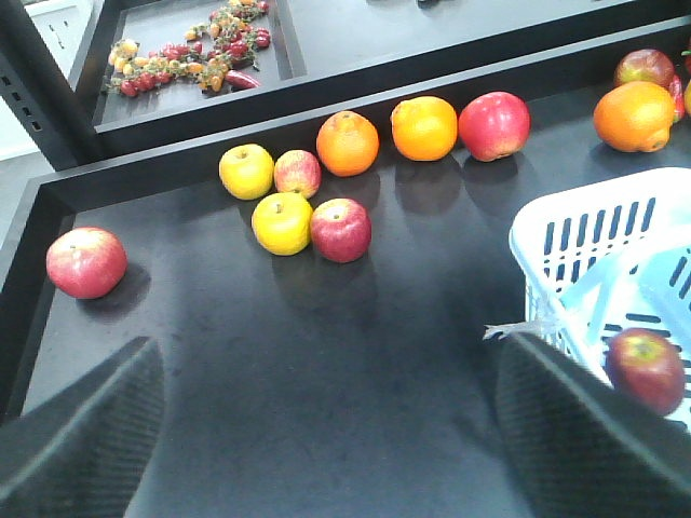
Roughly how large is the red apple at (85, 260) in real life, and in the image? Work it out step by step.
Real size ≈ 9.0 cm
Endpoints: (61, 236), (112, 287)
Size in pixels = sqrt((112 - 61)^2 + (287 - 236)^2) = 72 px
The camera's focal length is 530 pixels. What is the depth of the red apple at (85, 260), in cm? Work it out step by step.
Distance from the camera = focal length * real size / size in pixels = 530 * 9.0 / 72 = 66.2 cm
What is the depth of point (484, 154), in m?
0.733
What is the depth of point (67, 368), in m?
0.639
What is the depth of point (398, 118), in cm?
74.8
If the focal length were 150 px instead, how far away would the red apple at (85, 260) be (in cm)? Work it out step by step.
Distance from the camera = focal length * real size / size in pixels = 150 * 9.0 / 72 = 18.8 cm
